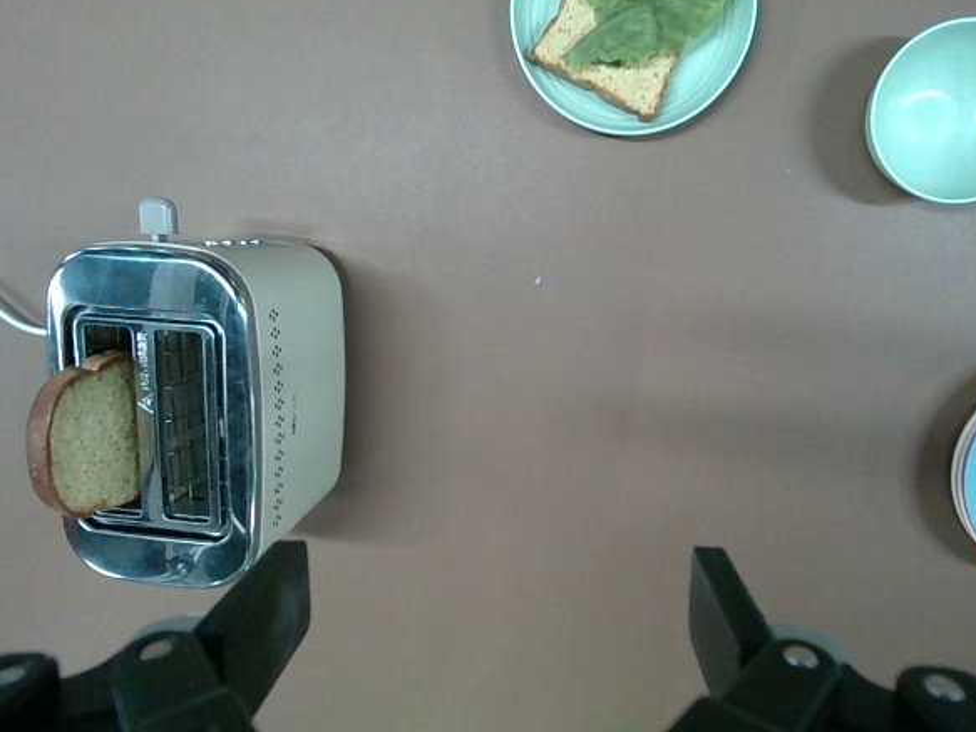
[request] What's the remaining forward stroke to the toast slice at x=84, y=414?
[reply] The toast slice at x=84, y=414 lies ahead of the gripper tips, along the gripper axis, by 25.6cm.
[request] Which way should the end effector shift to line up with the toast slice at x=84, y=414, left or right?
[reply] Aligning the TCP with the toast slice at x=84, y=414 requires a shift to the left.
